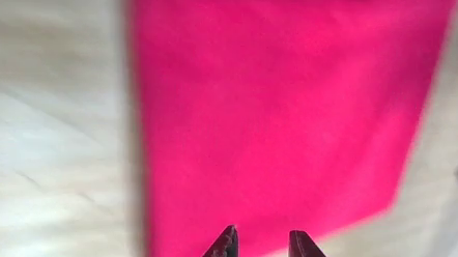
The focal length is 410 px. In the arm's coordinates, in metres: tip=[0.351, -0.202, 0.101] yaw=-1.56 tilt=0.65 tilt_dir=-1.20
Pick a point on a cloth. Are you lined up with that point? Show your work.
Cloth: pixel (288, 48)
Where the gripper would land if lowered straight down: (175, 143)
Offset right in the picture ~ 0.066 m
Offset up in the picture ~ 0.034 m
Picture right, in the arm's axes = (cos(yaw), sin(yaw)) = (cos(-1.56), sin(-1.56)) = (0.011, -1.000)
Picture up, in the arm's axes = (-sin(yaw), cos(yaw)) = (1.000, 0.011)
Move = offset right * picture right + offset up * picture up = 0.066 * (0.011, -1.000) + 0.034 * (1.000, 0.011) = (0.035, -0.066) m
New position = tip + move = (0.351, -0.202) + (0.035, -0.066) = (0.386, -0.268) m
Distance to move = sqrt(0.035**2 + (-0.066)**2) = 0.075 m
Lined up (within 0.02 m)? 0.075 >= 0.02, so no
